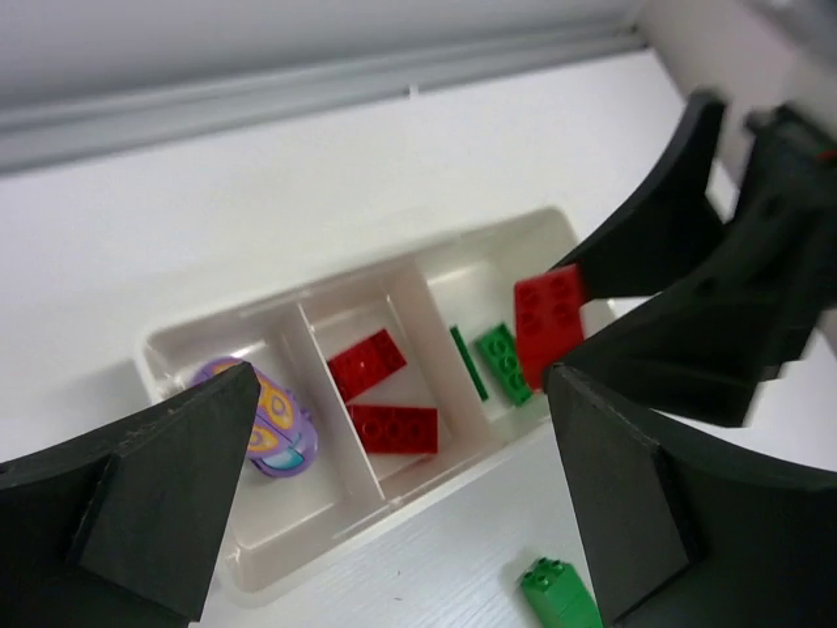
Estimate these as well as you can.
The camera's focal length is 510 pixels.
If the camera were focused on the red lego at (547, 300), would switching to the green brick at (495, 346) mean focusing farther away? yes
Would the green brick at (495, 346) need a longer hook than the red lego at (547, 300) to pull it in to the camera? yes
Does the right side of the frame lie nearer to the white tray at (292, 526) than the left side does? no
